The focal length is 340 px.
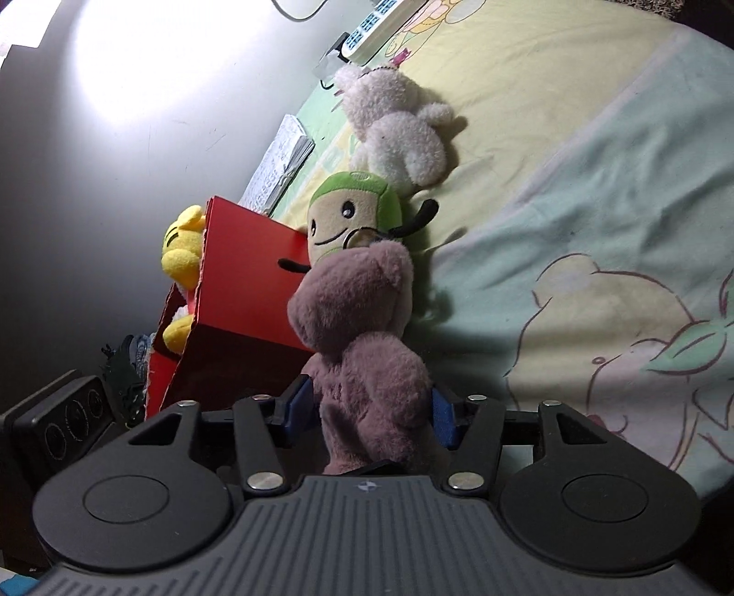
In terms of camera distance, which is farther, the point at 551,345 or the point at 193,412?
the point at 551,345

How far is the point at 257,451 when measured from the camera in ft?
0.220

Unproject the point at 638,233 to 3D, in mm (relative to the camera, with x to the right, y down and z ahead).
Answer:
(135, -33, 130)

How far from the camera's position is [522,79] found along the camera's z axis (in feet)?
0.689

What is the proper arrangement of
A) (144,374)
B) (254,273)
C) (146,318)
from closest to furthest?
(254,273) → (144,374) → (146,318)

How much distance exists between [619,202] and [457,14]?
337 mm

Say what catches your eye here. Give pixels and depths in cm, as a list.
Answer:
- yellow plush toy (181, 250): 26.8 cm
- red cardboard box (248, 294): 27.6 cm

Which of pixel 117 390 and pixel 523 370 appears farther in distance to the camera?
pixel 117 390

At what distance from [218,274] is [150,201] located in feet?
1.970

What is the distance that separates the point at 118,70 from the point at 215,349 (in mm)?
654

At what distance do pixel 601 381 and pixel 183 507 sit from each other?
0.544 feet

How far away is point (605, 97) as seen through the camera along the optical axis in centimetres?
15.3

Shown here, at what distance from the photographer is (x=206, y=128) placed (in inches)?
23.55

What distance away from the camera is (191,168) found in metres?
0.650

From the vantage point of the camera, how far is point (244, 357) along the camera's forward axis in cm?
26.0

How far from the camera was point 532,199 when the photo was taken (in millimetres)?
188

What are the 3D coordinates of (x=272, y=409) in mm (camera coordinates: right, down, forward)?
(-30, 34, 100)

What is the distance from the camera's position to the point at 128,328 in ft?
3.021
